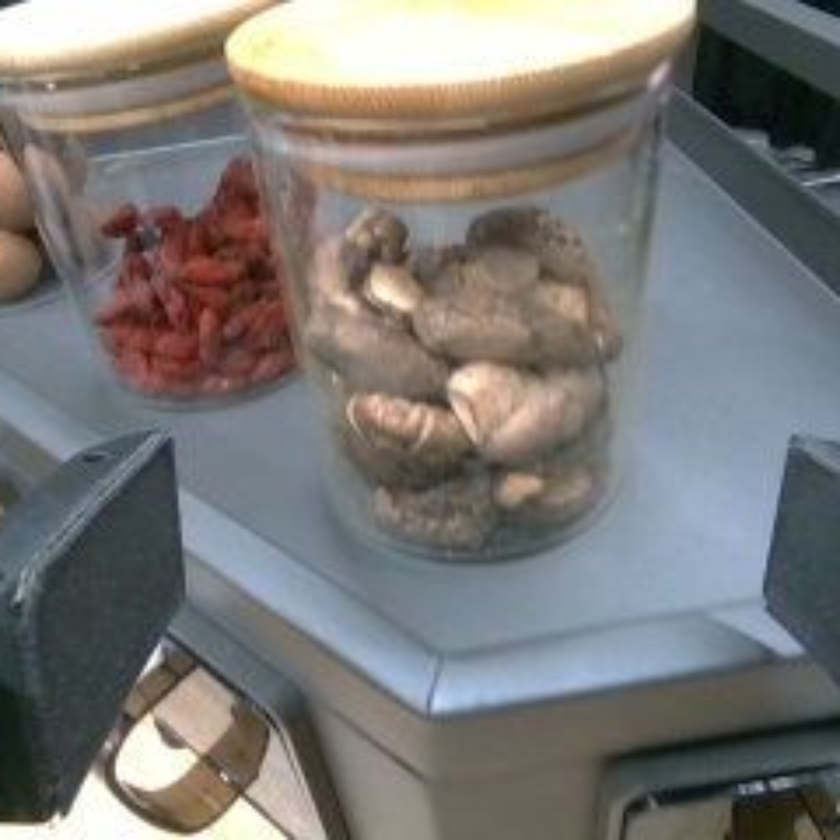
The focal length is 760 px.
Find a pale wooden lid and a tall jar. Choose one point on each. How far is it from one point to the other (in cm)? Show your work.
Pale wooden lid: at (386, 61), depth: about 9.5 cm
Tall jar: at (456, 117), depth: about 9.1 cm
Difference across the image: about 1.2 cm
Depth difference = 9.5 - 9.1 = 0.4 cm
Distance = sqrt(difference across the image^2 + depth difference^2) = sqrt(1.2^2 + 0.4^2) = 1.3 cm
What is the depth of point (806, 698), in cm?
11.1
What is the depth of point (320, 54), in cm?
10.0
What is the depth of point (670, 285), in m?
0.211
